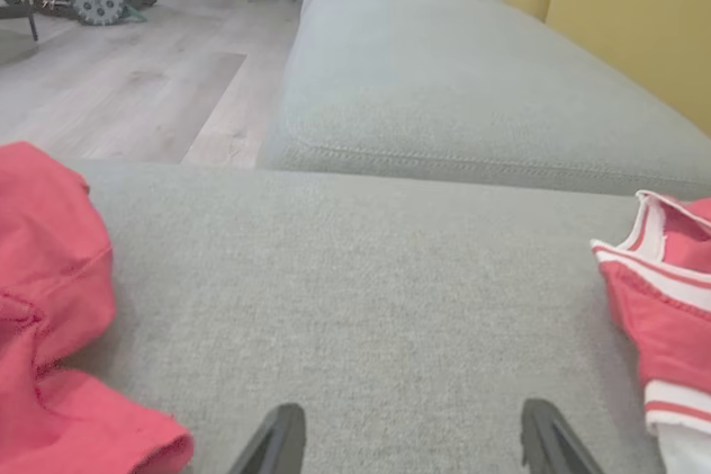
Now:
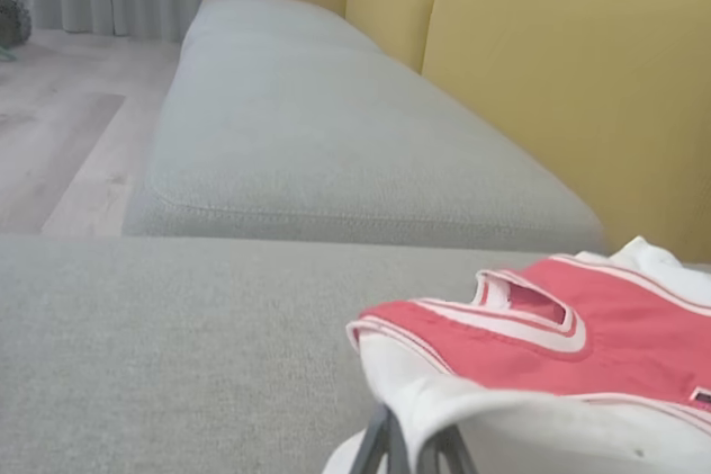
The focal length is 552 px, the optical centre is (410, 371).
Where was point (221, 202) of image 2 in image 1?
[352, 143]
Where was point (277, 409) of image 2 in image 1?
[434, 328]
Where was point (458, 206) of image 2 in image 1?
[593, 154]
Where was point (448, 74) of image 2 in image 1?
[575, 24]
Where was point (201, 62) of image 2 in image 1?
[326, 13]
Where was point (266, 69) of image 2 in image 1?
[390, 18]
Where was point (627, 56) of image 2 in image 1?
out of view
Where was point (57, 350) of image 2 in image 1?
[222, 262]
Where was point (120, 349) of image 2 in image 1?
[280, 265]
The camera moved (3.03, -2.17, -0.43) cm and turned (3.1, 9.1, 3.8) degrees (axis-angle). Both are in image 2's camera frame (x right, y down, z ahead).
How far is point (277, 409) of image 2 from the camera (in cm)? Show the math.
Same point in image 1: (434, 328)
Lens distortion: small
With the camera's turn undone = (434, 328) rotated by (-3.1, -9.1, -3.8) degrees = (344, 359)
Disparity in x = 344 - 277 = 67 px
Pixels from centre = 344 - 410 = -66 px
Depth = (focal length * move right - pixels from centre * move ahead) / disparity = (552 * 3.03 - (-66) * (-0.43)) / 67 = (1672.56 - 28.38) / 67 = 1644.18 / 67 = 24.5 cm
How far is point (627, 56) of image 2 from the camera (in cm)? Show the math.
Same point in image 1: out of view, so can't triangulate
Estimated depth ~ 70.8 cm
